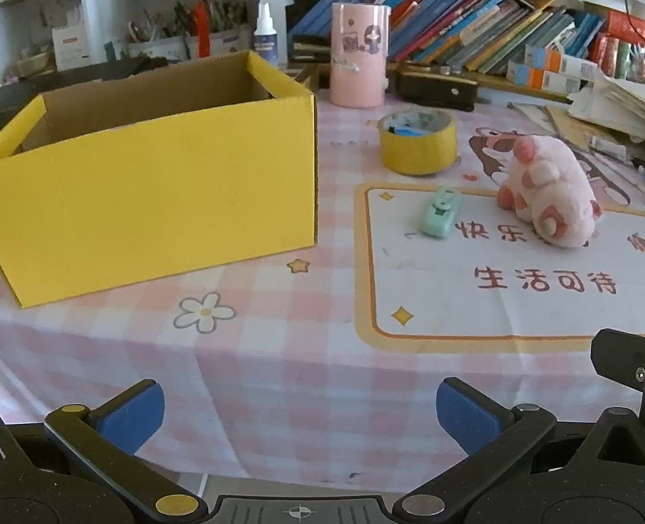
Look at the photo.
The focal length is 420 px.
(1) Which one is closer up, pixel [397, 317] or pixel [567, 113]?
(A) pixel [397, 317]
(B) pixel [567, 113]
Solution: A
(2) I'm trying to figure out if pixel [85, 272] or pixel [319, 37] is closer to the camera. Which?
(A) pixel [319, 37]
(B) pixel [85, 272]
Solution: B
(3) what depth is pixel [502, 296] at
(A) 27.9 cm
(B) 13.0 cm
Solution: A
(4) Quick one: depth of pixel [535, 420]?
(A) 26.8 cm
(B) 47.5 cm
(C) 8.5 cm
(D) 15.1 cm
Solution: C
